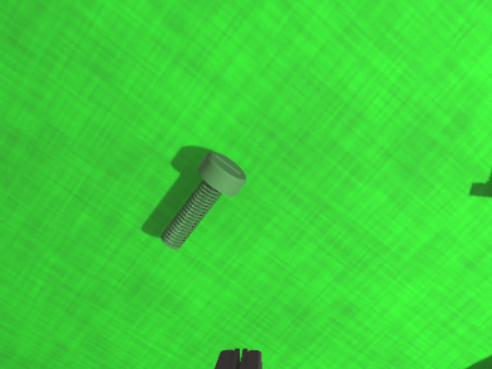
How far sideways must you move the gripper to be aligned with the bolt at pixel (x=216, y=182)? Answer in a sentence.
I'd say 0.026 metres left.
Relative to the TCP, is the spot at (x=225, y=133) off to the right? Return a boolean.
false
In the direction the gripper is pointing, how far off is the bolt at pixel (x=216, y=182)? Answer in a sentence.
That'd be 0.117 metres.
